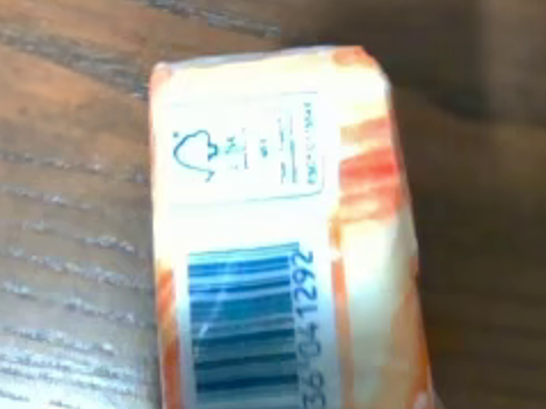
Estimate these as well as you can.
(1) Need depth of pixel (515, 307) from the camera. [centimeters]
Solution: 12.4 centimetres
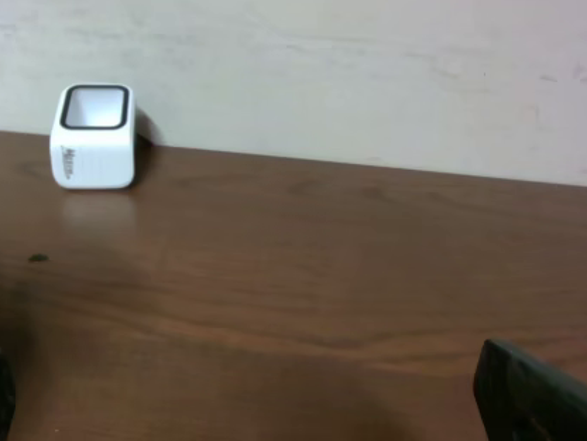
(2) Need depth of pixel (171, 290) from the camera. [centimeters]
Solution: 35.9 centimetres
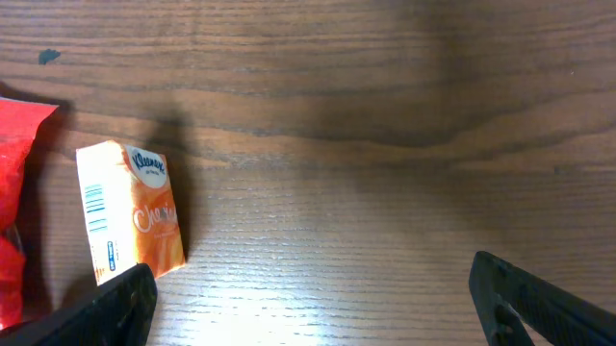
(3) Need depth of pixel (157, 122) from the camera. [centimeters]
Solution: 20.8 centimetres
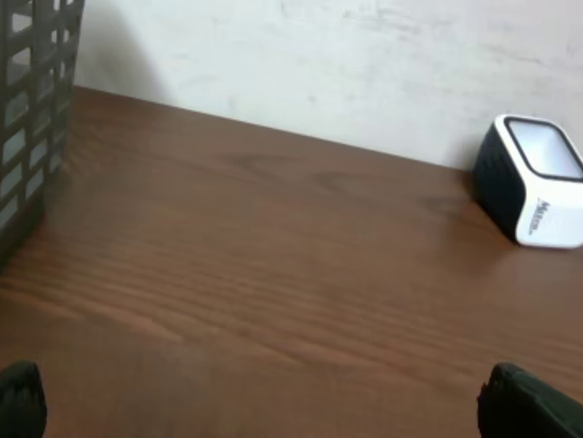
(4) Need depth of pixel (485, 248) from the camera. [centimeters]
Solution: 48.8 centimetres
